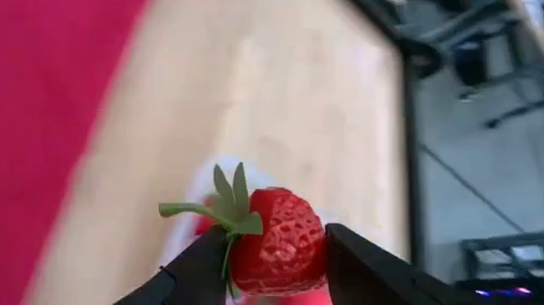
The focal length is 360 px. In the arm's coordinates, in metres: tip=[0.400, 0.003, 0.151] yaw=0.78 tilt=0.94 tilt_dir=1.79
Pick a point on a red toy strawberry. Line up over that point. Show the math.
Red toy strawberry: pixel (279, 242)
Spot straight below the gripper: (275, 238)
Offset right in the picture ≈ -0.010 m
Offset up in the picture ≈ -0.004 m
Picture right, in the arm's axes = (cos(yaw), sin(yaw)) = (cos(0.78), sin(0.78)) = (0.711, 0.703)
Picture up, in the arm's axes = (-sin(yaw), cos(yaw)) = (-0.703, 0.711)
Move = offset right · picture right + offset up · picture up = -0.010 · (0.711, 0.703) + (-0.004) · (-0.703, 0.711) = (-0.004, -0.010) m
Target = tip + move = (0.400, 0.003) + (-0.004, -0.010) = (0.396, -0.007) m
Length of the move = √((-0.004)² + (-0.010)²) = 0.011 m
Lined up already (within 0.02 m)? 0.011 < 0.02, so yes
